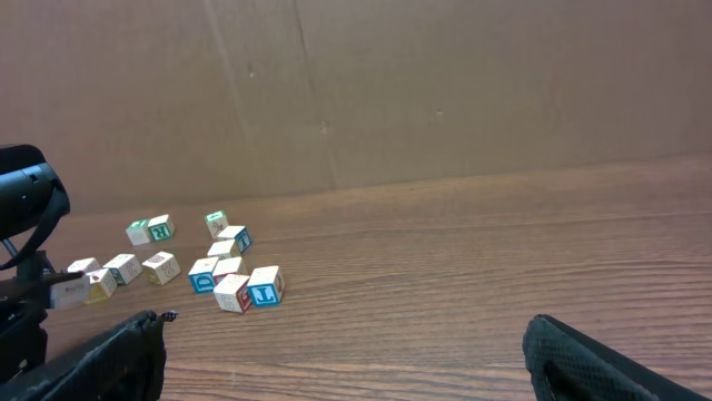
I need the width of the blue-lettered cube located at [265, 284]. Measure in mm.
38 millimetres.
